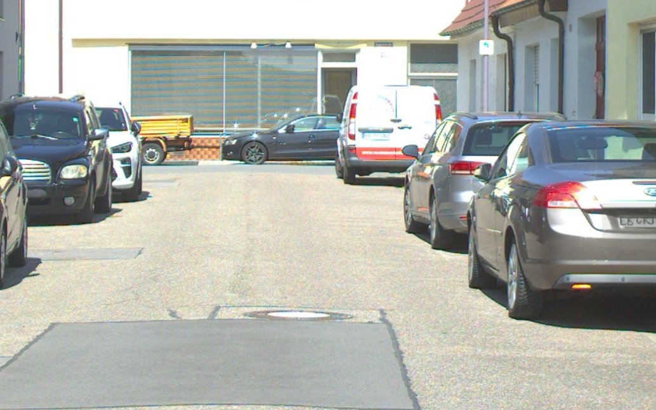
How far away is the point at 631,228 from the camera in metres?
14.7

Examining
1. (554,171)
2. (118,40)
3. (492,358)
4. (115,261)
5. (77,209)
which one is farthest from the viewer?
(118,40)

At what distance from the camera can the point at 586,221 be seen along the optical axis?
14807 mm

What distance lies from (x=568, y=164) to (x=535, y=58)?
24.1 meters

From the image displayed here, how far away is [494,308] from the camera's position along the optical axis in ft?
53.6

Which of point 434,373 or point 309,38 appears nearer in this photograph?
point 434,373

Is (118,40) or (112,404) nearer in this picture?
(112,404)

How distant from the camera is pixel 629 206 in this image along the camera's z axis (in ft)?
48.6

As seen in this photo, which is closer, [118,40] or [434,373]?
[434,373]

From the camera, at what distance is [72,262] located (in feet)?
68.3

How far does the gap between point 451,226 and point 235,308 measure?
788cm

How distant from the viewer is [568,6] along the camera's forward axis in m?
32.8

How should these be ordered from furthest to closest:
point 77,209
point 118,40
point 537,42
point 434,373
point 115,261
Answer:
point 118,40
point 537,42
point 77,209
point 115,261
point 434,373

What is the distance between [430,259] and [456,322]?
6352 millimetres

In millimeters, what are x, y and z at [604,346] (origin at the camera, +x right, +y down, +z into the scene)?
(1791, 905, 14131)

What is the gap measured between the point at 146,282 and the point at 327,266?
7.44 ft

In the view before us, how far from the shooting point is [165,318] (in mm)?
15262

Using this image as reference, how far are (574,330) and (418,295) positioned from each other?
267 cm

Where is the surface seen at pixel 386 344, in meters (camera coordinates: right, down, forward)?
(0.37, 0.87, 13.71)

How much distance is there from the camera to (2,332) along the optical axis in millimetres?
14578

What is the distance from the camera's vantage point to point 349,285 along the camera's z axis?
59.7 ft

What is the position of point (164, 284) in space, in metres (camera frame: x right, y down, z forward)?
(-1.38, 0.66, 18.25)

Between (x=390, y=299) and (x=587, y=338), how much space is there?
9.07ft
